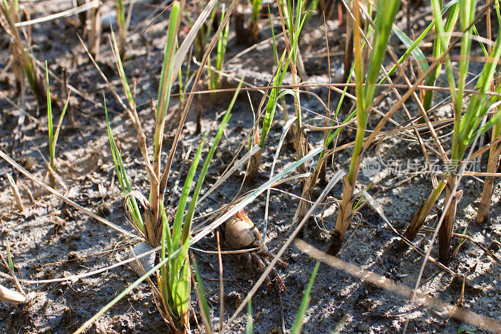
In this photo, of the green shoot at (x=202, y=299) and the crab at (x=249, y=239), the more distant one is the crab.
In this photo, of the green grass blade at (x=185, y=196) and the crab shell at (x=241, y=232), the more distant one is the crab shell.
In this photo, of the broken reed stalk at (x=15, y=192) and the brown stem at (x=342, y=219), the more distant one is the broken reed stalk.
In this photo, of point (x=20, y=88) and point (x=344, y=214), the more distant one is point (x=20, y=88).
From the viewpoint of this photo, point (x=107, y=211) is 15.8 inches away.
